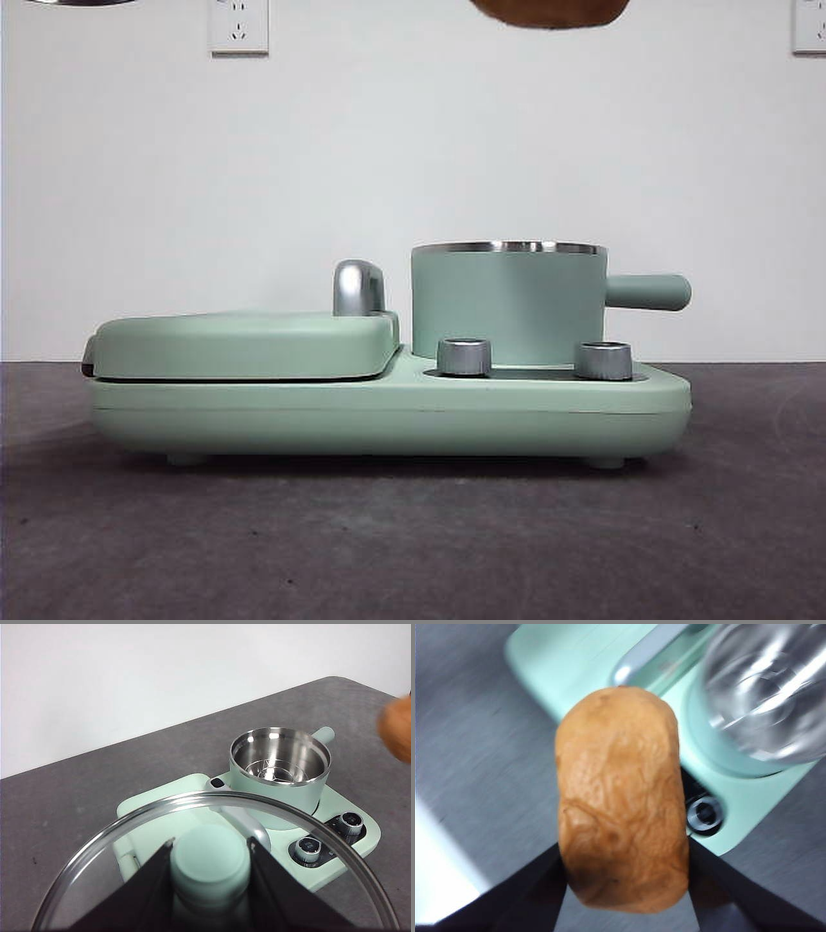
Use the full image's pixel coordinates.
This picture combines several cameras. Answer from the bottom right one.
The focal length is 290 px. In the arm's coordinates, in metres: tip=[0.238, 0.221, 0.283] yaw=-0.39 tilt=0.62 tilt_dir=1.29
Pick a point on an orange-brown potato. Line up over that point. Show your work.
Orange-brown potato: pixel (620, 797)
Spot straight below the gripper: (627, 846)
Error right in the image ≈ -0.001 m
Error up in the image ≈ 0.015 m
Image right, in the arm's axes = (cos(yaw), sin(yaw)) = (cos(-0.39), sin(-0.39)) = (0.925, -0.380)
Image up, in the arm's axes = (-sin(yaw), cos(yaw)) = (0.380, 0.925)
Move = error right × image right + error up × image up = -0.001 × (0.925, -0.380) + 0.015 × (0.380, 0.925) = (0.005, 0.014) m
Goal = tip + move = (0.238, 0.221) + (0.005, 0.014) = (0.243, 0.235) m
Length of the move = √(0.005² + 0.014²) = 0.015 m
Already lined up (within 0.02 m)? 0.015 < 0.02, so yes
